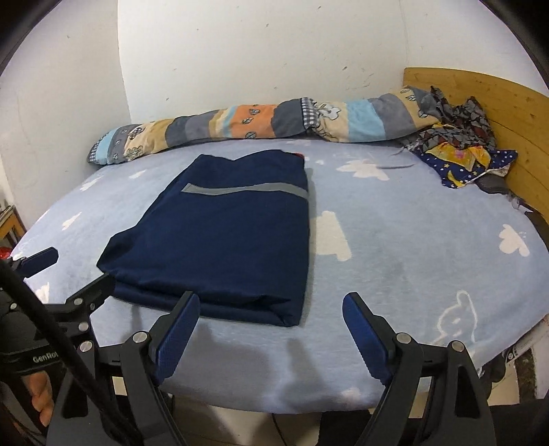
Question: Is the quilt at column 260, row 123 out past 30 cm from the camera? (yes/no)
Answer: Yes.

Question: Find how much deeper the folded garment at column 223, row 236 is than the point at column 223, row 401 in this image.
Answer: My estimate is 10.4 cm.

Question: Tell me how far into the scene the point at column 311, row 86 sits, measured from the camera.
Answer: Depth: 105.7 cm.

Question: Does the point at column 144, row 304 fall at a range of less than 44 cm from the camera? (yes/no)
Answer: Yes.

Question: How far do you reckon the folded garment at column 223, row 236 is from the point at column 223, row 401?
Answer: Best guess: 19.2 cm.

